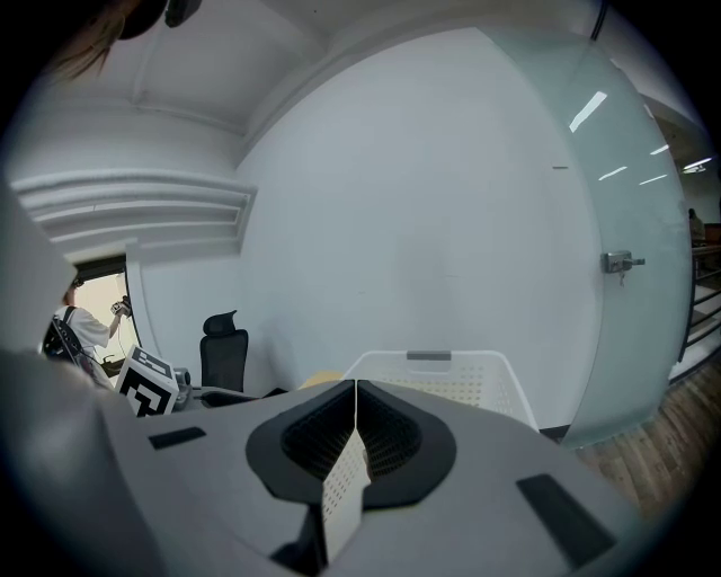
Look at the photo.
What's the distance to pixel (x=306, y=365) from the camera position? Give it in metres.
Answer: Roughly 1.261 metres.
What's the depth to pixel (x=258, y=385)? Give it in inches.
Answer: 63.1 inches.
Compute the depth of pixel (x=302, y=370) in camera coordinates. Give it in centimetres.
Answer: Somewhere near 130.5 centimetres.
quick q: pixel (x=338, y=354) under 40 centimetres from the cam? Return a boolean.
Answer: False
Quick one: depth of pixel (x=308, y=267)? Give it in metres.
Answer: Maybe 1.046 metres.
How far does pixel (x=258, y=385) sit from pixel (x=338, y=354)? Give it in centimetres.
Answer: I'd say 128.2 centimetres.
